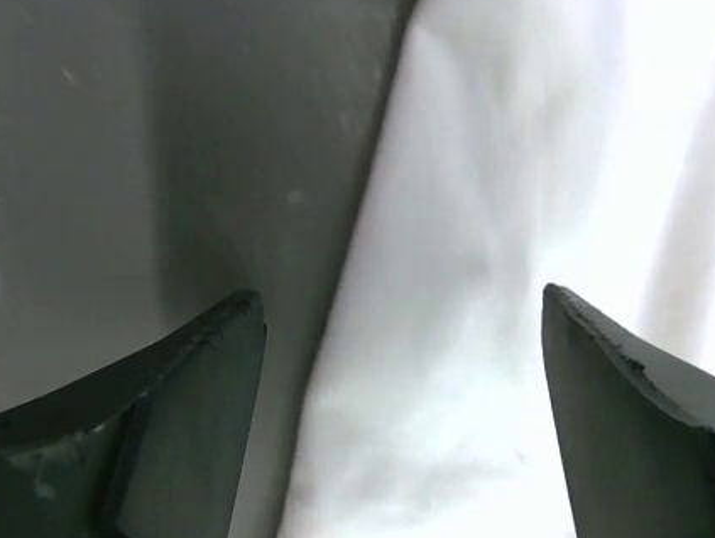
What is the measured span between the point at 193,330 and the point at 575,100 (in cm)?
10.0

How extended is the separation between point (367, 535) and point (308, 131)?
0.107 m

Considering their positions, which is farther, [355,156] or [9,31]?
[355,156]

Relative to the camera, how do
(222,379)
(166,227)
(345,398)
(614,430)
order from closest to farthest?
(614,430), (222,379), (166,227), (345,398)

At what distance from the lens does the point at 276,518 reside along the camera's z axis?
0.577 ft

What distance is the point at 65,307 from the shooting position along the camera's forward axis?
0.468 ft

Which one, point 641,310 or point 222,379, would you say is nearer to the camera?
point 222,379

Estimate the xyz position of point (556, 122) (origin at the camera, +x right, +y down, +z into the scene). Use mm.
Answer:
(47, -35, 151)

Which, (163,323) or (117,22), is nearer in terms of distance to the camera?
(117,22)

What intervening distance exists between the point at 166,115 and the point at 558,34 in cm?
8.8

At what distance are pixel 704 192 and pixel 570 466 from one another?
0.090 metres

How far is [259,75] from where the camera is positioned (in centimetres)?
13.7

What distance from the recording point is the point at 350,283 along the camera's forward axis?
0.156 m

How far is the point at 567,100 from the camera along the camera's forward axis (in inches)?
5.91

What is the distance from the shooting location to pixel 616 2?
0.145 m

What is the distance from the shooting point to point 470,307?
0.163m

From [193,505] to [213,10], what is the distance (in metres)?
0.091

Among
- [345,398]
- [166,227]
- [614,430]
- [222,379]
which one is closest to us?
[614,430]

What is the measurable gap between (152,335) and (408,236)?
61 mm

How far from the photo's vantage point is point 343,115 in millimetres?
145

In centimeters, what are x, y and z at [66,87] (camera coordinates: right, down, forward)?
(-5.6, -3.5, 12.8)

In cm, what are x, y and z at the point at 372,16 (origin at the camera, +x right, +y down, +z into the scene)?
(0.3, -5.5, 13.9)

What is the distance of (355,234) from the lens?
15.3 centimetres
